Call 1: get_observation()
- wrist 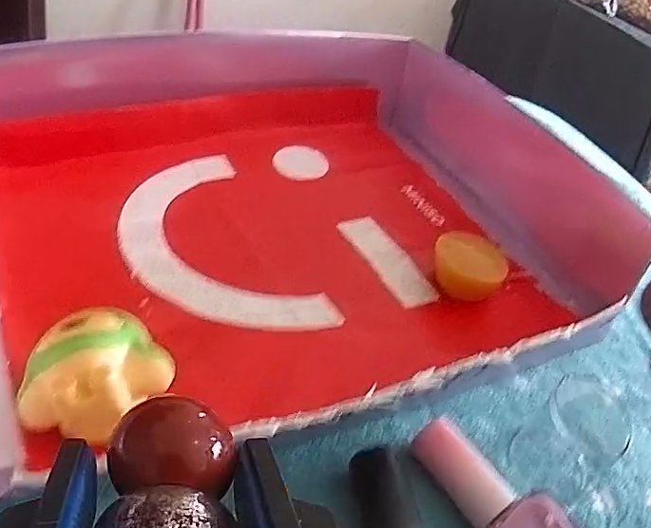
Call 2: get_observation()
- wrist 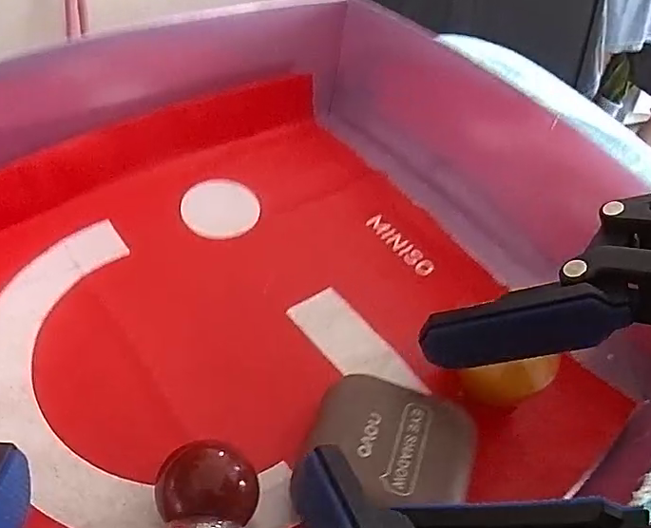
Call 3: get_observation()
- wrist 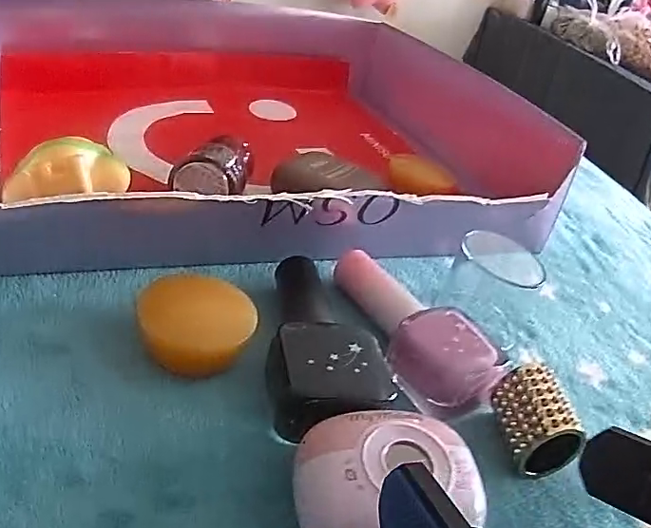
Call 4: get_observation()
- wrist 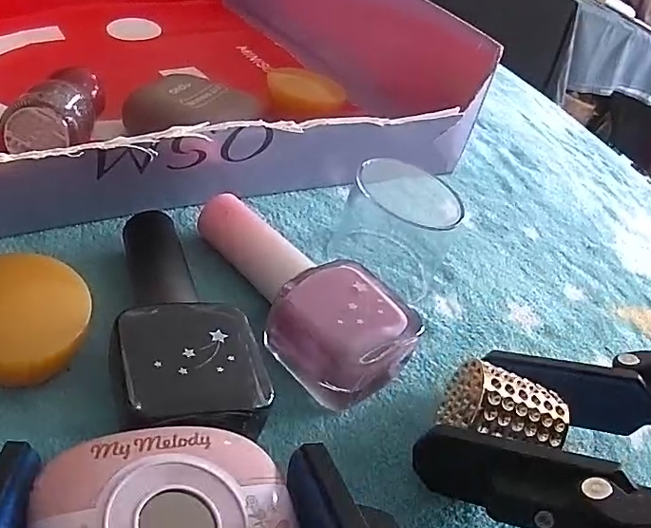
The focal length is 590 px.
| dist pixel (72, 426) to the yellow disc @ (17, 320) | 28 mm |
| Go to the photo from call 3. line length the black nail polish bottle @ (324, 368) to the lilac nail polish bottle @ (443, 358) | 45 mm |
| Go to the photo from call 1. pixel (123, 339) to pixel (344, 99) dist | 254 mm |
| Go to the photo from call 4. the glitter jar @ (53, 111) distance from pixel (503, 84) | 368 mm |
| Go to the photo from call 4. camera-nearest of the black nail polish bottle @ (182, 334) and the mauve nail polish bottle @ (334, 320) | The black nail polish bottle |
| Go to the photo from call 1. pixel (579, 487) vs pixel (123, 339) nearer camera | Pixel (123, 339) |
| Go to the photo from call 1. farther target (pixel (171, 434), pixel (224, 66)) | Pixel (224, 66) |
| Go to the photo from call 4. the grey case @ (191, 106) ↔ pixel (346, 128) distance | 60 mm |
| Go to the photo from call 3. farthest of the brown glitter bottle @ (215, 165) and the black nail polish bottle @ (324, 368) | The brown glitter bottle |
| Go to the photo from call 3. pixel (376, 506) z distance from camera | 126 mm |
